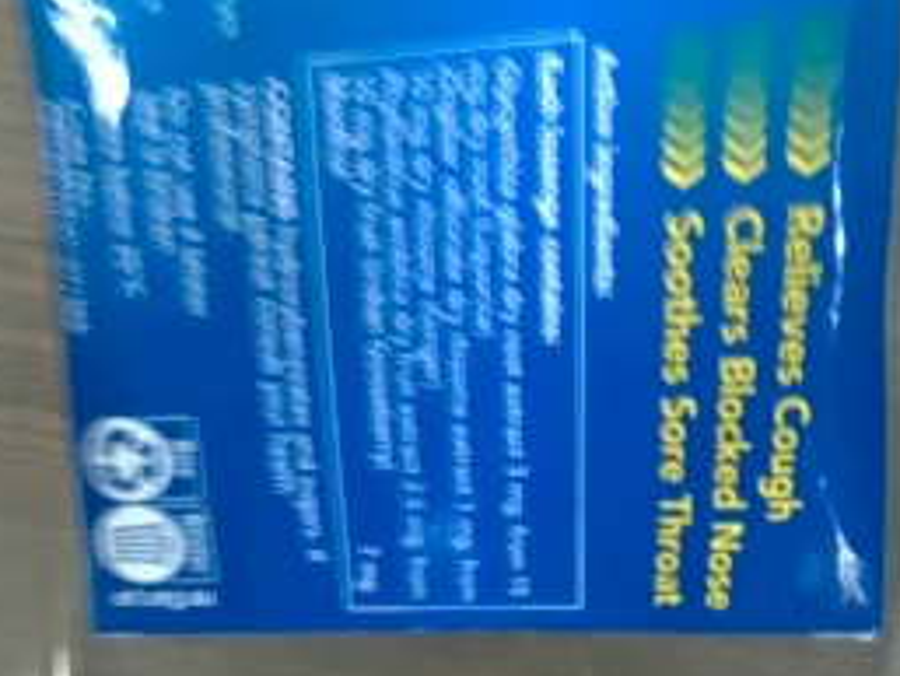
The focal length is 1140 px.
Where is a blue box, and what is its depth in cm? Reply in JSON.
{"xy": [471, 120], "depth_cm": 9.8}
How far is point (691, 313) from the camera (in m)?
0.10
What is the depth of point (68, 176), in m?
0.11
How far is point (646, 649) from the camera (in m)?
0.15
